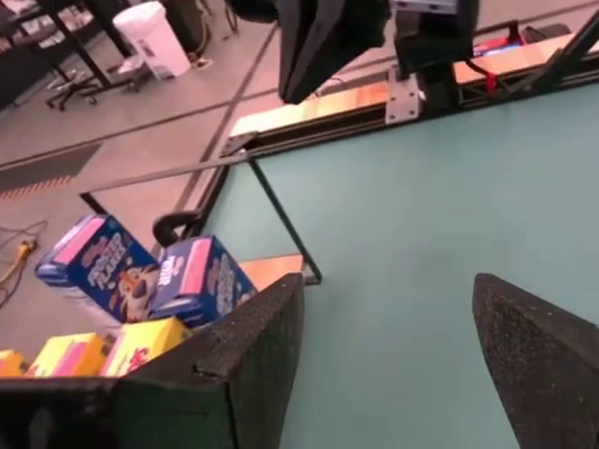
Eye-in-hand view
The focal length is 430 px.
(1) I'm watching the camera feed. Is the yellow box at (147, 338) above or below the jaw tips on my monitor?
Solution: below
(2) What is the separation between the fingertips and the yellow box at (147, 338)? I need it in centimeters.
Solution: about 21.6cm
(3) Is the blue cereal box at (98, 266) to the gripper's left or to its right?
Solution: left
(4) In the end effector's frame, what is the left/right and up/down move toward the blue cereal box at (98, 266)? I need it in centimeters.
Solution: 24.4cm left / 12.0cm down
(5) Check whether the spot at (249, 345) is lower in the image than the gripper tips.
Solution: yes
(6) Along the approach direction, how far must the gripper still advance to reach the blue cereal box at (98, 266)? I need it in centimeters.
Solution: about 25.4cm
